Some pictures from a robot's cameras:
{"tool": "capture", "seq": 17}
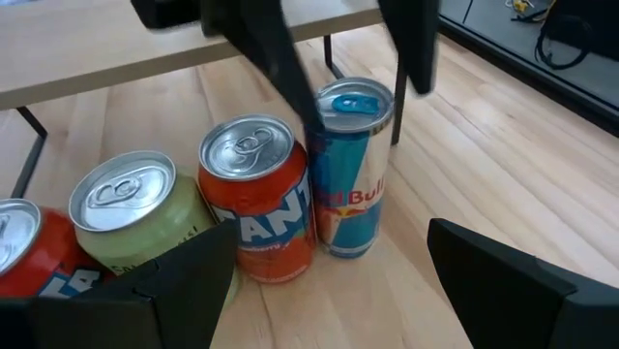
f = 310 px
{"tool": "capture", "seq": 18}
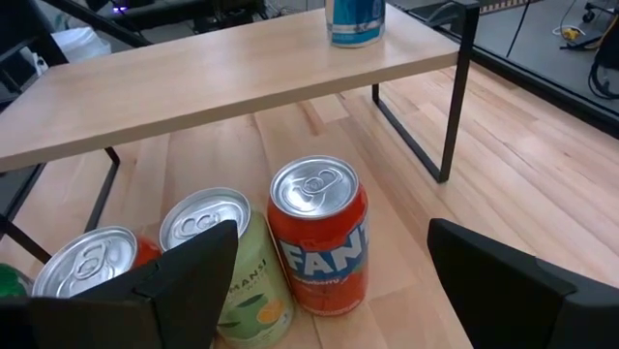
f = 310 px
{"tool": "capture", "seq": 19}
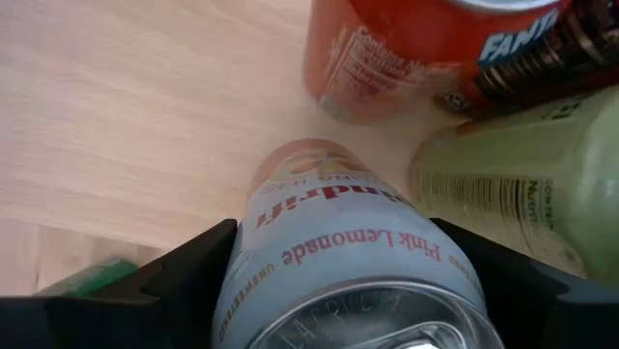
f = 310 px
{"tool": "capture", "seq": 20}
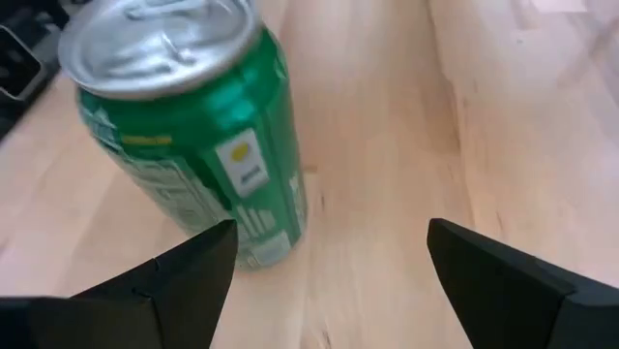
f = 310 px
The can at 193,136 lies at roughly 3.5 inches from the camera.
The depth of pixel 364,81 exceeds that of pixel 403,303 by 3.5 inches.
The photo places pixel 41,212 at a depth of 7.9 inches.
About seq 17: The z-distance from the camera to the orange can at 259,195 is 6.6 inches.
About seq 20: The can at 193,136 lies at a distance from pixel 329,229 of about 4.4 inches.
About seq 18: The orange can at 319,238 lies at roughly 7.1 inches from the camera.
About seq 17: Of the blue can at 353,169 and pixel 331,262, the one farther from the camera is pixel 331,262.
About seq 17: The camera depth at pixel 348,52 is 19.1 inches.
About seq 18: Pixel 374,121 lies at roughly 17.5 inches from the camera.
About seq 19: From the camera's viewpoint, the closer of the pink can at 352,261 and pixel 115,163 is the pink can at 352,261.
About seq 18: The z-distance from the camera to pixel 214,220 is 7.3 inches.
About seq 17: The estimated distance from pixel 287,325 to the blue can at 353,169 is 5.0 inches.
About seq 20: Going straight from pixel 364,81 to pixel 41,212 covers 9.6 inches.
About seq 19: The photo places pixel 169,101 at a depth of 7.0 inches.
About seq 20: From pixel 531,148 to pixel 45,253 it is 12.3 inches.
